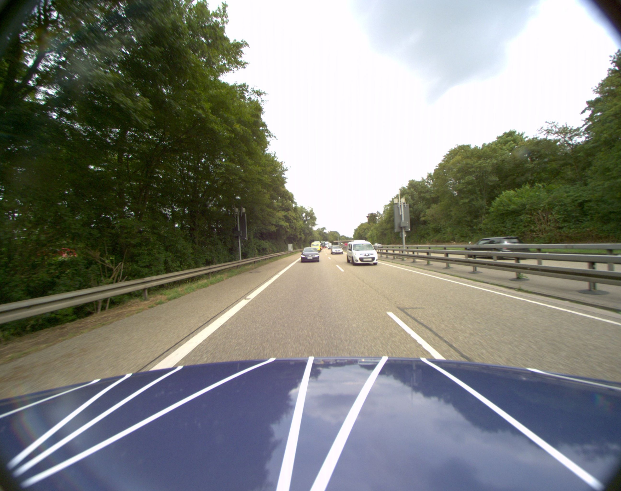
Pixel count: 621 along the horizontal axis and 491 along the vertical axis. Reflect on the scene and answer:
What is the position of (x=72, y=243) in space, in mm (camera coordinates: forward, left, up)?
(7015, 7704, 140)

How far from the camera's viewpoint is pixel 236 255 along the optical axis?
2041cm

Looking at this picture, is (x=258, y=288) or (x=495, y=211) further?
(x=495, y=211)

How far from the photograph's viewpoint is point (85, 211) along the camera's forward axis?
24.3 feet

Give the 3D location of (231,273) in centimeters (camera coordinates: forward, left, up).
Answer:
(1303, 479, -154)

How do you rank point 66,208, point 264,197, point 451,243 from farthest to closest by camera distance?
point 451,243 > point 264,197 > point 66,208

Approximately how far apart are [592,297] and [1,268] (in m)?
14.9

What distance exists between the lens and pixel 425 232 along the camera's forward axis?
166 feet

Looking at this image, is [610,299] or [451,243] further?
[451,243]

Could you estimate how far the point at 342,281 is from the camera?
10036 mm

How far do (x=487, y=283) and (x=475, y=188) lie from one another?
30993 millimetres

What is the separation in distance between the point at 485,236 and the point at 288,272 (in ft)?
107

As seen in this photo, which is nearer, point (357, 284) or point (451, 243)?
point (357, 284)

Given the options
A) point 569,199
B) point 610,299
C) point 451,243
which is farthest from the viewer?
point 451,243

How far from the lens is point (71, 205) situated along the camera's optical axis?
6.57 meters

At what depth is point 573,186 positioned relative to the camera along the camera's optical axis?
82.3ft

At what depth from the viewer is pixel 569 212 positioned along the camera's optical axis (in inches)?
834

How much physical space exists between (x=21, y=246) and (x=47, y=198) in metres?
1.35

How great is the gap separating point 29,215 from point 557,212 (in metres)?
35.3

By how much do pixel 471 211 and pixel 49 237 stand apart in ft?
143

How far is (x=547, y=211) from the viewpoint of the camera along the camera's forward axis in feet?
72.8

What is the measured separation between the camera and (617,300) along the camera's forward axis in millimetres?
5233

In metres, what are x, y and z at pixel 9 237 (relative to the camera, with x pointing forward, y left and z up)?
(5.13, 7.10, 0.25)
